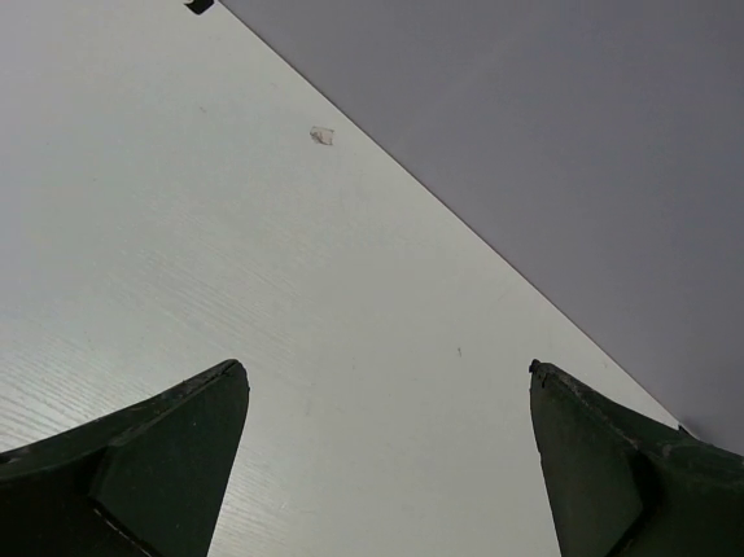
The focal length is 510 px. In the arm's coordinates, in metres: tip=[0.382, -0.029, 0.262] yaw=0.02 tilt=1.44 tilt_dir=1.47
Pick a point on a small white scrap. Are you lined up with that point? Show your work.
Small white scrap: pixel (324, 136)
Where the gripper would land if lowered straight down: (138, 488)
Gap right in the picture ≈ 0.088 m
Gap up in the picture ≈ 0.357 m
Picture right, in the arm's axes = (cos(yaw), sin(yaw)) = (cos(0.02), sin(0.02)) = (1.000, 0.020)
Picture up, in the arm's axes = (-sin(yaw), cos(yaw)) = (-0.020, 1.000)
Move = gap right × picture right + gap up × picture up = 0.088 × (1.000, 0.020) + 0.357 × (-0.020, 1.000) = (0.081, 0.359) m
New position = tip + move = (0.382, -0.029) + (0.081, 0.359) = (0.463, 0.330) m
Distance to move = √(0.081² + 0.359²) = 0.368 m
Lined up (within 0.02 m)? 0.368 ≥ 0.02, so no
